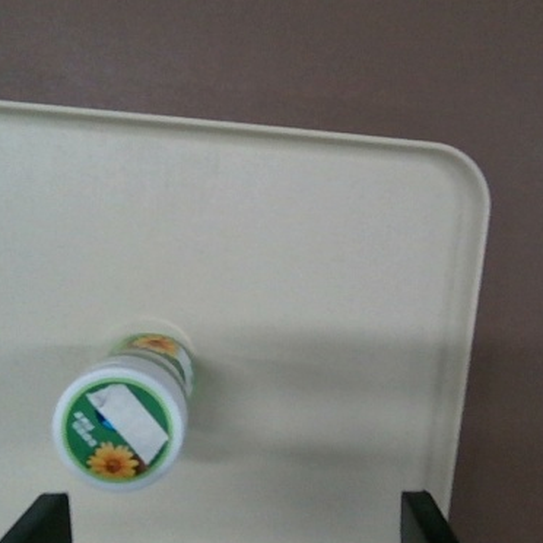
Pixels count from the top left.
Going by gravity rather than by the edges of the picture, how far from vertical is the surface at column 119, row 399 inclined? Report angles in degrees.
88
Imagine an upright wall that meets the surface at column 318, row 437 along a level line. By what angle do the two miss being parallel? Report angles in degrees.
90
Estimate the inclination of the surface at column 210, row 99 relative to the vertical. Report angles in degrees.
90
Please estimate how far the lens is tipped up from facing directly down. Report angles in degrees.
6
